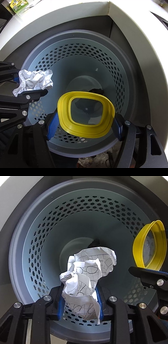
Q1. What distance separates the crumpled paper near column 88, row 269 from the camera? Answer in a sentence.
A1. It's 8.3 centimeters away.

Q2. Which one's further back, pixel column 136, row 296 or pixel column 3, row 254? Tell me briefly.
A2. Pixel column 136, row 296, by depth.

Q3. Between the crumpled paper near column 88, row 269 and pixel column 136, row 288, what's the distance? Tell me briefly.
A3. 17.4 centimeters

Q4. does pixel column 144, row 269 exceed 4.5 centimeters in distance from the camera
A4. Yes.

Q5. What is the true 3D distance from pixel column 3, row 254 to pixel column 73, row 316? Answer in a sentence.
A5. My estimate is 15.6 centimeters.

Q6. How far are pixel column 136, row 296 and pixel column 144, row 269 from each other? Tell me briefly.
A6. 12.0 centimeters or so.

